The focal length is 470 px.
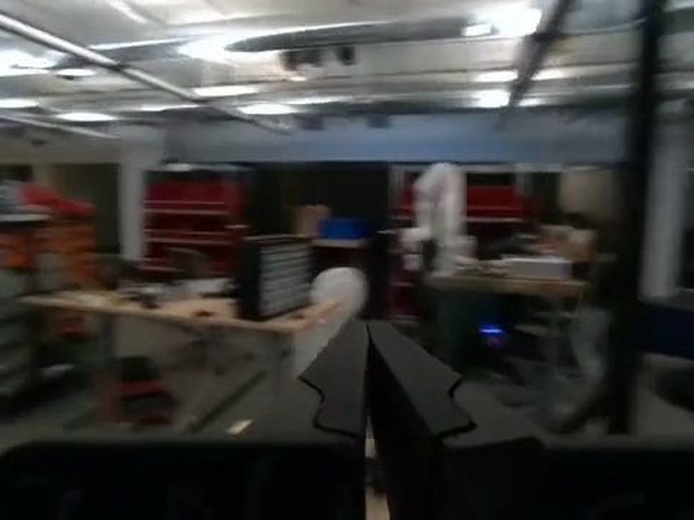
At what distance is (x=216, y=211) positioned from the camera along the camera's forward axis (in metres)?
4.507

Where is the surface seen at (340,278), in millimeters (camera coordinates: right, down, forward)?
(-46, 119, 3101)

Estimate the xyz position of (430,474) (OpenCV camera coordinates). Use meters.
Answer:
(0.011, 0.029, 0.063)

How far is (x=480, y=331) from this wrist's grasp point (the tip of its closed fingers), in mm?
3042

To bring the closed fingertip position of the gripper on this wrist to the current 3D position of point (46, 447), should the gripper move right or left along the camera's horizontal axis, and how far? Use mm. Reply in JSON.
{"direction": "left", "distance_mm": 29}

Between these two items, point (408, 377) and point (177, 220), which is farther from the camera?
point (177, 220)

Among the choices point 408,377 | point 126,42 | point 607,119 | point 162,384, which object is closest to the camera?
point 408,377

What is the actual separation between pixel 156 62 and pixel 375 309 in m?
2.769

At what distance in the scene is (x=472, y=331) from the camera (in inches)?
115.93

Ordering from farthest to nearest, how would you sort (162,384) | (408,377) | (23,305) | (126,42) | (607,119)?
(607,119)
(126,42)
(162,384)
(23,305)
(408,377)

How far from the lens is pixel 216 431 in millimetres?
2692

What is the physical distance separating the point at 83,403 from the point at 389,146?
3348 millimetres

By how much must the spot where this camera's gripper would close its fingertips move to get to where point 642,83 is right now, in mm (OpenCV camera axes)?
(408, -269, 557)

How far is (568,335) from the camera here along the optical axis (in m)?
3.116

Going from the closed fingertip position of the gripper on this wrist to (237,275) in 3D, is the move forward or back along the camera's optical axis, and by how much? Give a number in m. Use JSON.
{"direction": "forward", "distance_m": 2.154}

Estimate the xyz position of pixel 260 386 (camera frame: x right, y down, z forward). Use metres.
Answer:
(-0.622, 0.911, 3.344)

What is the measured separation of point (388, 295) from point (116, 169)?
3.072 meters

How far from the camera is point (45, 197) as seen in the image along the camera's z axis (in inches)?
115.72

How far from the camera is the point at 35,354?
9.385 feet

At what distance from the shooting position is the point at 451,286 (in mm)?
2507

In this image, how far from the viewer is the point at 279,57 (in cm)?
373.7

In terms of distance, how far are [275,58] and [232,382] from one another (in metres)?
2.562

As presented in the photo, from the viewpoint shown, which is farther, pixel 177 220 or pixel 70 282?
pixel 177 220

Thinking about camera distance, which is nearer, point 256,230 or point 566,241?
point 566,241

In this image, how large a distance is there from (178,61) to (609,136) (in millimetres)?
3806

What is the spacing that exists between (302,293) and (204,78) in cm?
261.5

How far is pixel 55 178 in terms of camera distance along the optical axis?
15.153 feet
